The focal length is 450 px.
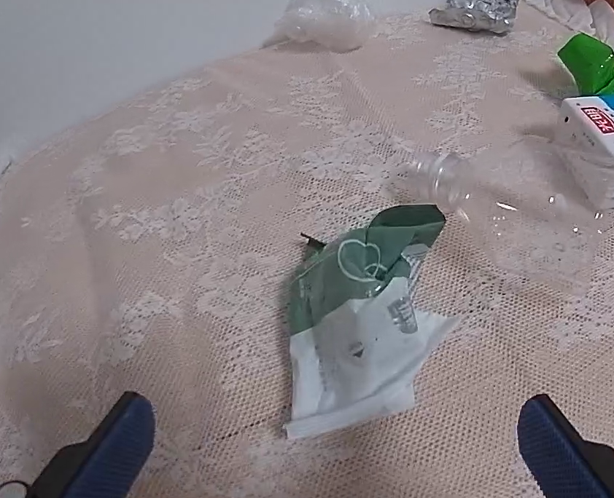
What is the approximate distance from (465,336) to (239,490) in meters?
0.127

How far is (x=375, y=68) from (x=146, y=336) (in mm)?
263

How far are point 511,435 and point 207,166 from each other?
241 mm

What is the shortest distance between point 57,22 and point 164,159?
152 millimetres

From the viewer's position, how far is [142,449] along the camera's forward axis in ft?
0.324

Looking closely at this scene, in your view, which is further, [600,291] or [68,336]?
[68,336]

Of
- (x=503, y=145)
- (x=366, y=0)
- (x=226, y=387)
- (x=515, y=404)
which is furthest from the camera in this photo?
(x=366, y=0)

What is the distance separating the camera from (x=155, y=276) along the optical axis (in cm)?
24.6

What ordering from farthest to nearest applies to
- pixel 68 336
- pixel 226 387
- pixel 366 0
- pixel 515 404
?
1. pixel 366 0
2. pixel 68 336
3. pixel 226 387
4. pixel 515 404

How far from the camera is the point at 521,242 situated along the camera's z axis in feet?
0.755

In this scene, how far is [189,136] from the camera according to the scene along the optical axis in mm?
313

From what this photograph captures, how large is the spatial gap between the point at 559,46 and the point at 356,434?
1.276ft

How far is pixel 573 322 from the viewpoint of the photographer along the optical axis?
0.645 ft

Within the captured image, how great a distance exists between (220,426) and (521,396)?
13.9cm

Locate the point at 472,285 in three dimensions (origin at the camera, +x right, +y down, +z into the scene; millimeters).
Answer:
(84, 18, 219)

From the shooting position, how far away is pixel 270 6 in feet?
1.146

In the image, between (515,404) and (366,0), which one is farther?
(366,0)

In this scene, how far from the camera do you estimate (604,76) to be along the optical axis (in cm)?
26.2

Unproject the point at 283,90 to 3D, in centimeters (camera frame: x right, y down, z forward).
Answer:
(-1.9, -12.2, 33.2)

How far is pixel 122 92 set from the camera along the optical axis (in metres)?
0.351

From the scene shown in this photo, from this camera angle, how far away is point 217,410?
198 mm

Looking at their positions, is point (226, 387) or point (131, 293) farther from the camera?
point (131, 293)

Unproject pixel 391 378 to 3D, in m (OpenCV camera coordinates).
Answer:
(0.034, 0.052, 0.175)
